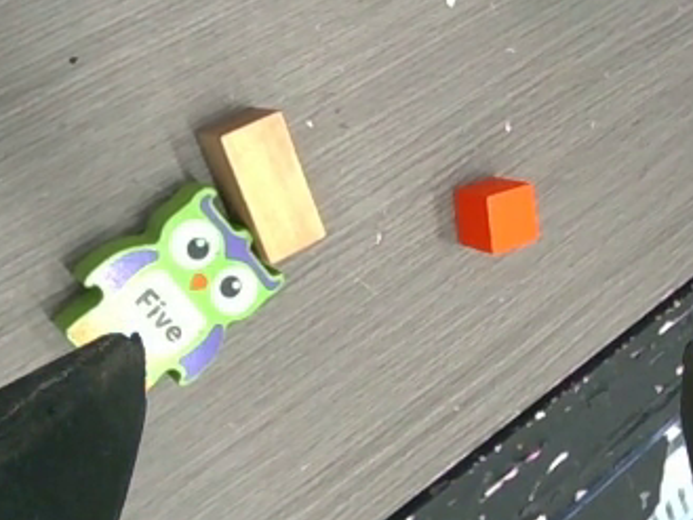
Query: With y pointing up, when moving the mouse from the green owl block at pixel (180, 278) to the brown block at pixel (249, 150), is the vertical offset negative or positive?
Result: positive
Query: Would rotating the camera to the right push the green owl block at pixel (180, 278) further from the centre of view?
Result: yes
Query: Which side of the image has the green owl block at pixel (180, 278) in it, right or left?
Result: left
